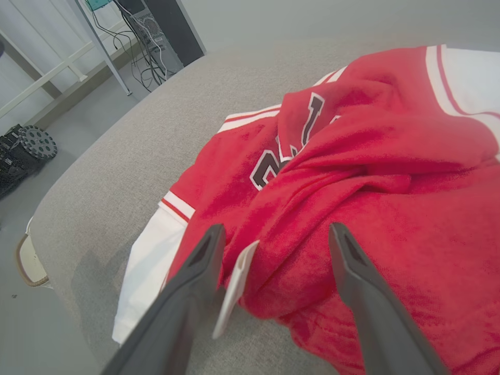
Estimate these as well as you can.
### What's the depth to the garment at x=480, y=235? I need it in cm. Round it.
roughly 10 cm

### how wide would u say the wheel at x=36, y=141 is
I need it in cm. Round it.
roughly 15 cm

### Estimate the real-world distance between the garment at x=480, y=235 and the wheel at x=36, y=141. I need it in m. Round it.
roughly 2.04 m

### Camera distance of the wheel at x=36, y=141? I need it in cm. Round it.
roughly 148 cm

